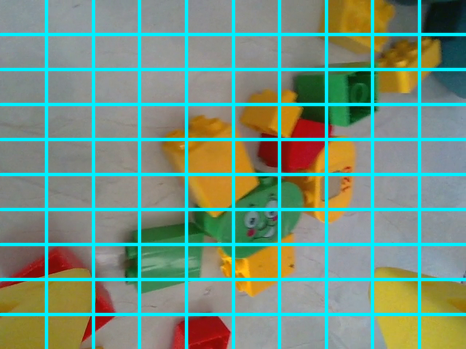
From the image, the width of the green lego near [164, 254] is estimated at 43 mm.
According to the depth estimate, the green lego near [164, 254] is 157 mm from the camera.
